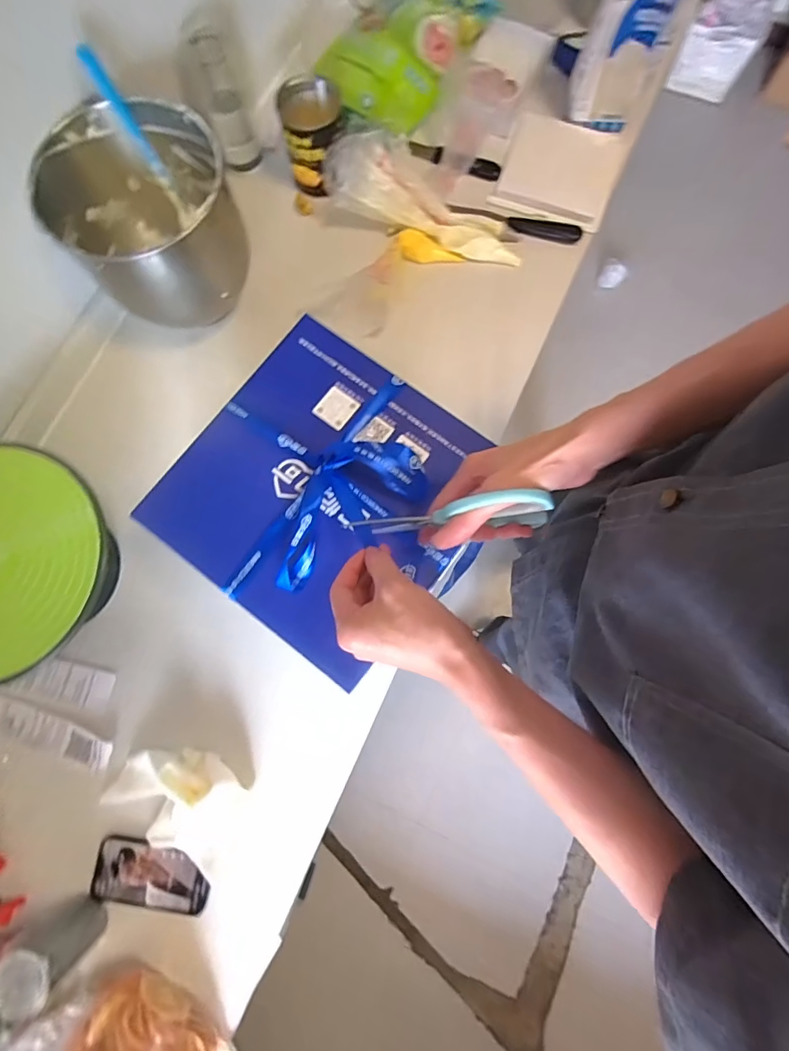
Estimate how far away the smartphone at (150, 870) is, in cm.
58.0
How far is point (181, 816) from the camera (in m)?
0.541
